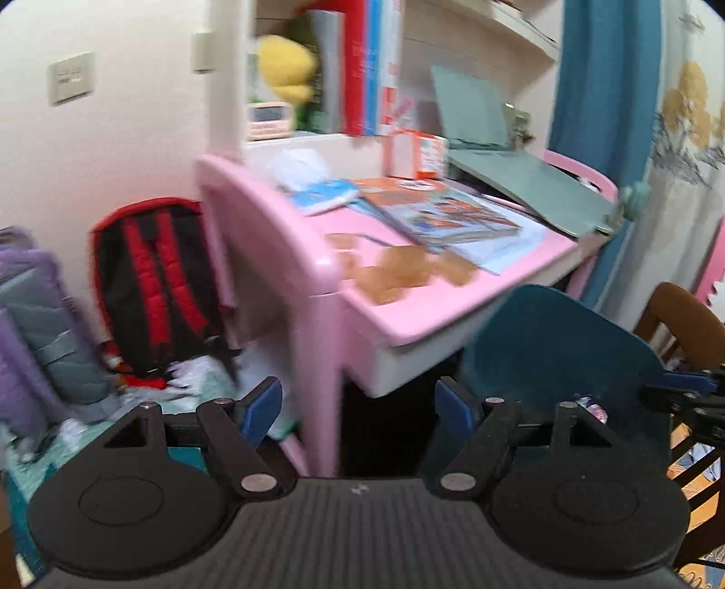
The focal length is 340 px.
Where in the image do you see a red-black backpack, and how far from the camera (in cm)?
(154,290), 58.1 cm

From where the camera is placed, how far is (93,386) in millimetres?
507

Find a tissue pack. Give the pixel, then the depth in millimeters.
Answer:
(322, 195), 483 millimeters

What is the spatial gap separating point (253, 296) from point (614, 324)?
78.5 centimetres

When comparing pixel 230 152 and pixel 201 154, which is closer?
pixel 230 152

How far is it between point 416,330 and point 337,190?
0.295m

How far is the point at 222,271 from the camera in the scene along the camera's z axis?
67.9 centimetres

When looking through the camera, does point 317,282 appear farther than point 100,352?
No

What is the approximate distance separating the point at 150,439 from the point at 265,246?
15.97 inches

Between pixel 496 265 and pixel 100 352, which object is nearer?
pixel 496 265

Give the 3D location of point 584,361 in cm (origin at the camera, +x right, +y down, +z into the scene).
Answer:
(28.6, 7.6, 35.7)

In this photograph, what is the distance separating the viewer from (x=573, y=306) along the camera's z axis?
13.71 inches

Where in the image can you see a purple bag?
[32,326]

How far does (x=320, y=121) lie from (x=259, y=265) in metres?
0.278

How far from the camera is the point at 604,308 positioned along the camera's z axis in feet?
3.624

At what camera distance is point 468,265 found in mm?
359

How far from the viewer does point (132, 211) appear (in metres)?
0.521

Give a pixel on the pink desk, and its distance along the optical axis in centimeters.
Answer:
(431,313), 30.9 centimeters

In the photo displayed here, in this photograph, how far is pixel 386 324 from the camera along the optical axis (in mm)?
291

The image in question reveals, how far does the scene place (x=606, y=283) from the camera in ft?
3.467

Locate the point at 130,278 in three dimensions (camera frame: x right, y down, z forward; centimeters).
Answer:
(-44.3, -4.5, 55.1)
